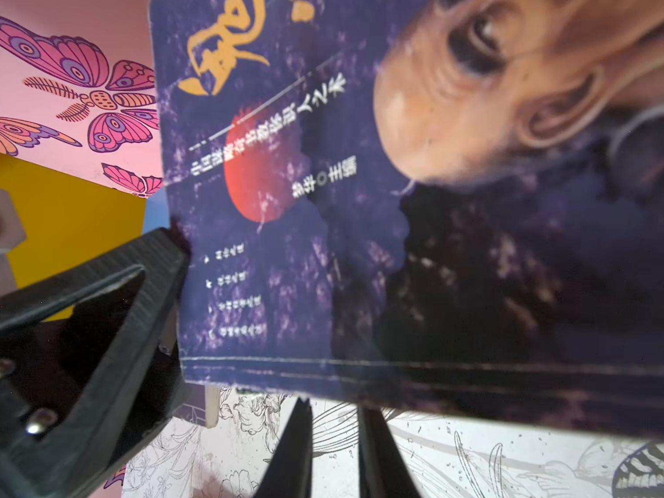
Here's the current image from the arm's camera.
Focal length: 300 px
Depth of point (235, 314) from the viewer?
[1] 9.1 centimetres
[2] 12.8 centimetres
1
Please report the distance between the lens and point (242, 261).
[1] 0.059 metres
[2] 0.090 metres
2
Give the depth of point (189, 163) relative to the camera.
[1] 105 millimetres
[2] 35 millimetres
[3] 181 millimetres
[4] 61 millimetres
1
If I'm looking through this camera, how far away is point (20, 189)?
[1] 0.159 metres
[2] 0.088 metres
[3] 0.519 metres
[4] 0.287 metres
4
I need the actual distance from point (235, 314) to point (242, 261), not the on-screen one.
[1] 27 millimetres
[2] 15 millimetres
2
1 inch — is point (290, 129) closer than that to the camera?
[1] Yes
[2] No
2
